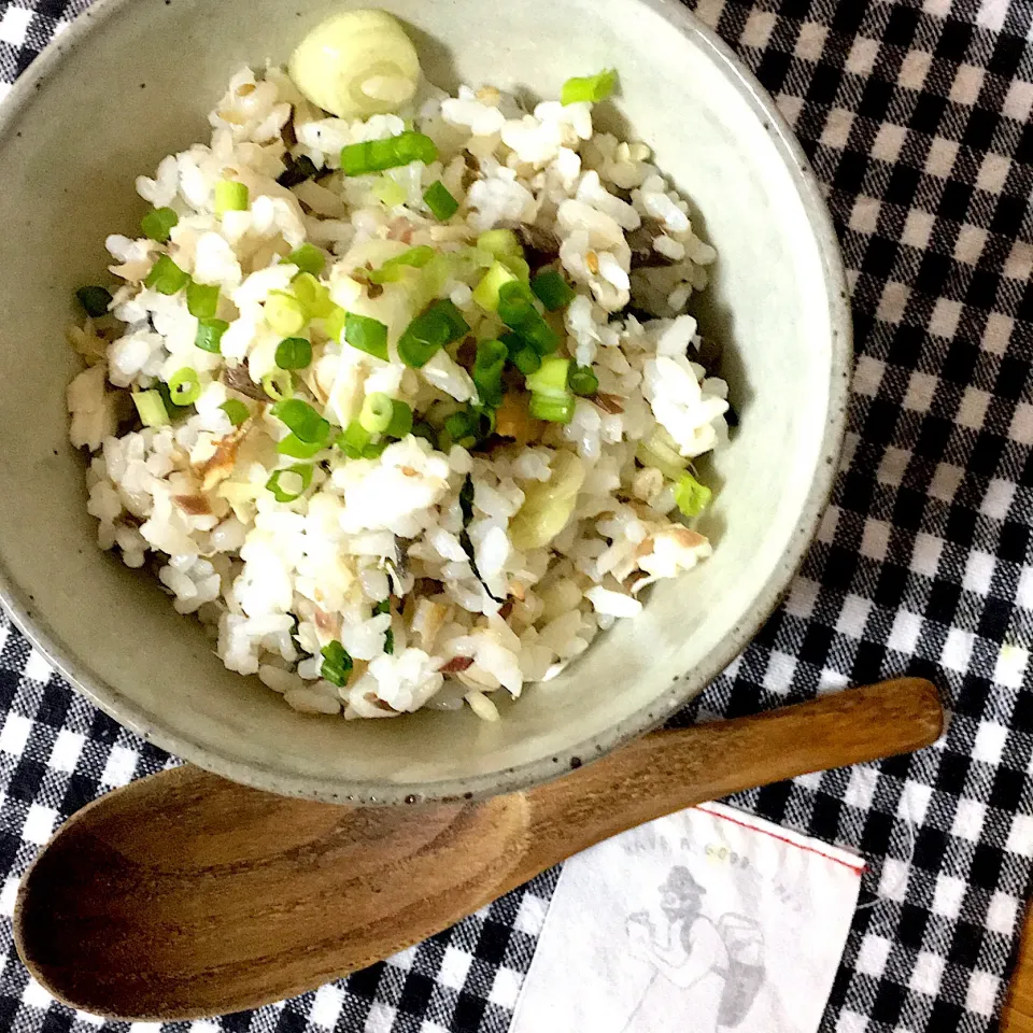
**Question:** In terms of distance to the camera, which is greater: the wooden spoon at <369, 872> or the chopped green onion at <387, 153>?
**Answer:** The wooden spoon

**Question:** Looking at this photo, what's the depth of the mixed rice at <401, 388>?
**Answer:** Approx. 0.241m

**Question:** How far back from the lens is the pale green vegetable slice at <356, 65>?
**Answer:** Approx. 0.250m

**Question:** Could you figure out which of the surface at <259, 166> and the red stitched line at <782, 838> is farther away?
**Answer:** The red stitched line at <782, 838>

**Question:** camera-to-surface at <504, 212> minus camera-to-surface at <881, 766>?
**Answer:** Approx. -0.051m

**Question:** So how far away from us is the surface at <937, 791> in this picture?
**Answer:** Approx. 0.304m

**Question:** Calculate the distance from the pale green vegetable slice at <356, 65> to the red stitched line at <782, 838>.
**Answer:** Approx. 0.162m

